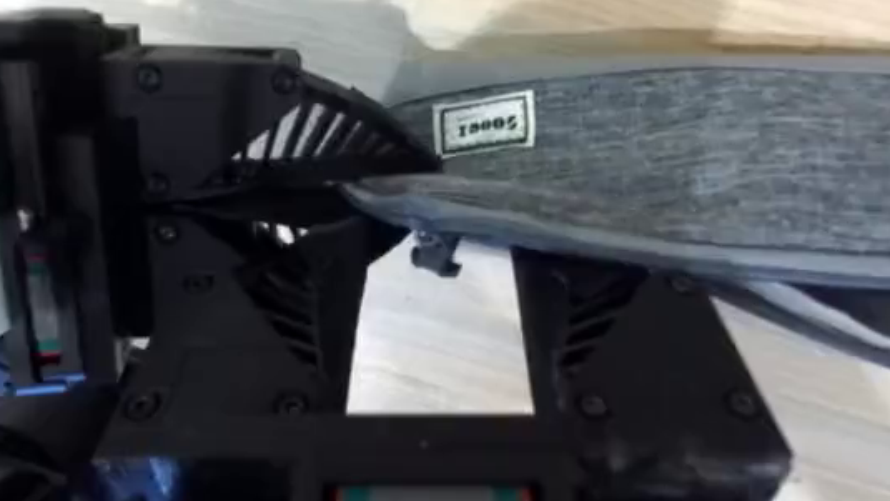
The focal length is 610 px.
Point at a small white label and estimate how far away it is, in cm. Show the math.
Pixel: (483, 125)
Edge pixels: (435, 130), (534, 118)
Size in the image = √((534 − 435)² + (130 − 118)²) = 100 px
True size ≈ 3.6 cm
Depth = focal length × true size / size in the image = 610 × 3.6 / 100 = 22.0 cm
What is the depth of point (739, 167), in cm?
17.3
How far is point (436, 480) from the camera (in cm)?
9.5
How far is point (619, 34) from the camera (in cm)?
23.4
